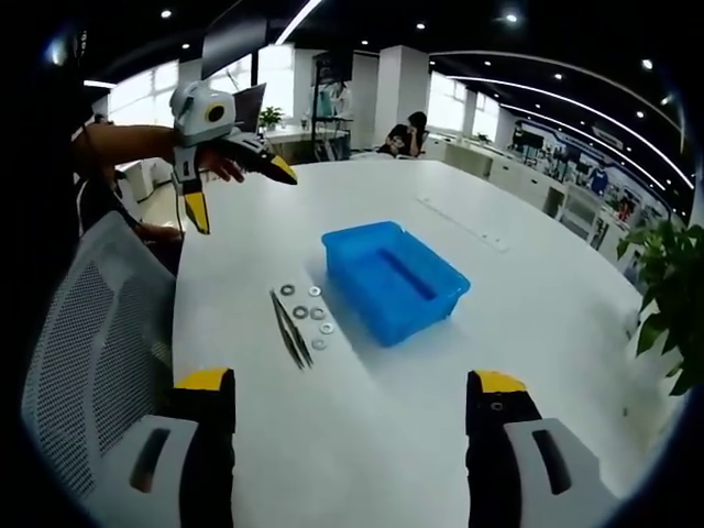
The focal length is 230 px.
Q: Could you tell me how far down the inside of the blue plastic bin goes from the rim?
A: About 5.0 cm
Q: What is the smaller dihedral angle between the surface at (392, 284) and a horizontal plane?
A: About 0°
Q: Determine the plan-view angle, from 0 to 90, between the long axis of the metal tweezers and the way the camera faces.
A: About 32°
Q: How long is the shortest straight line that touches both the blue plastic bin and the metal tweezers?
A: About 6.7 cm
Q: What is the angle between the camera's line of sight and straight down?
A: About 53°
